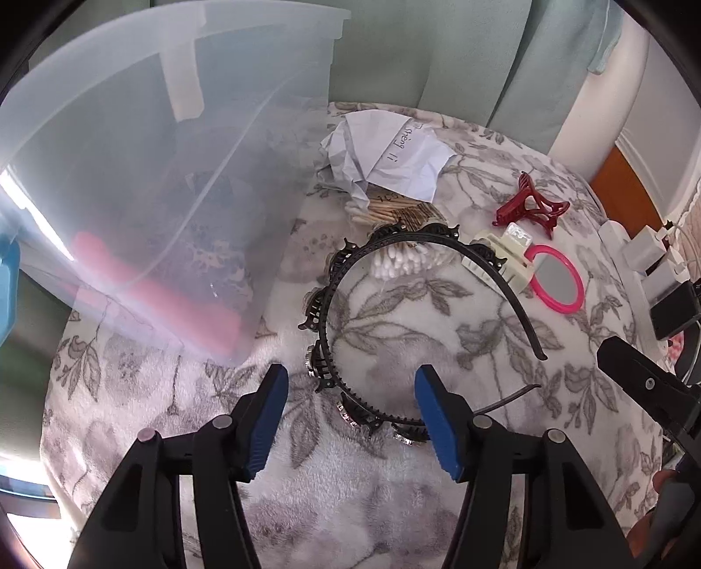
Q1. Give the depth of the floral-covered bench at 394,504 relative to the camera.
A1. 4.4 inches

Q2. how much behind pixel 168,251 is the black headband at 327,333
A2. 3.7 inches

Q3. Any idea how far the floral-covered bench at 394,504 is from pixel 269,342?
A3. 4.7 inches

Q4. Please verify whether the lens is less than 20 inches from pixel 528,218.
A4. Yes

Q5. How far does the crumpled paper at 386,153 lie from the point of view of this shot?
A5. 6.1 inches

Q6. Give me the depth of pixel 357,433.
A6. 5.2 inches

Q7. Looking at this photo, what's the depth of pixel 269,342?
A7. 6.1 inches

